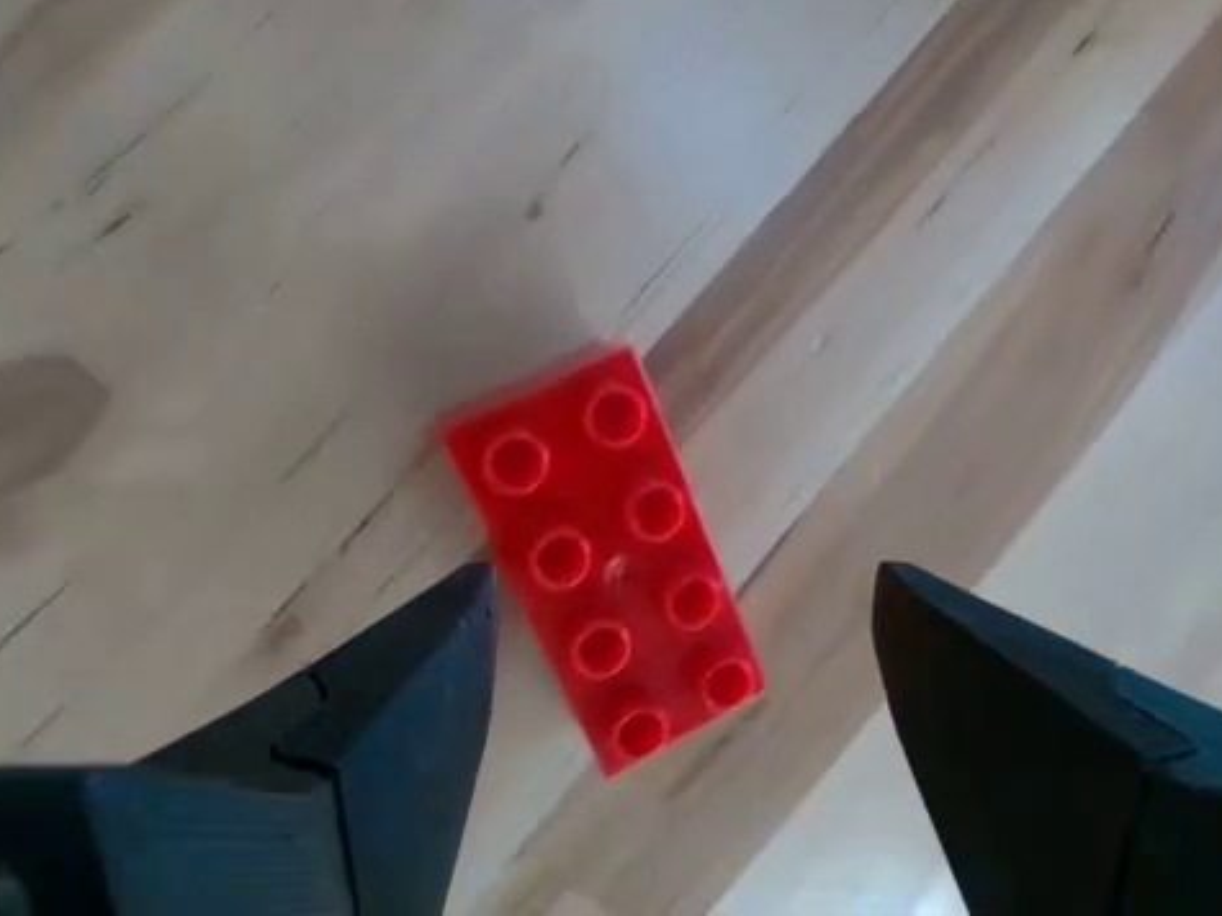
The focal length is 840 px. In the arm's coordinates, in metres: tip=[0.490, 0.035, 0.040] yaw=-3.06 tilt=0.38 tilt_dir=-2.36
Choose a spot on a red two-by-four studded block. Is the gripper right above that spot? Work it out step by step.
Red two-by-four studded block: at (605, 562)
Spot straight below the gripper: (638, 557)
Offset right in the picture ~ -0.005 m
Offset up in the picture ~ -0.001 m
Picture right, in the arm's axes = (cos(yaw), sin(yaw)) = (cos(-3.06), sin(-3.06)) = (-0.997, -0.082)
Picture up, in the arm's axes = (-sin(yaw), cos(yaw)) = (0.082, -0.997)
Move = offset right * picture right + offset up * picture up = -0.005 * (-0.997, -0.082) + (-0.001) * (0.082, -0.997) = (0.005, 0.001) m
Target = tip + move = (0.490, 0.035) + (0.005, 0.001) = (0.495, 0.036) m
Length of the move = sqrt(0.005**2 + 0.001**2) = 0.005 m
Lined up (within 0.02 m)? 0.005 < 0.02, so yes
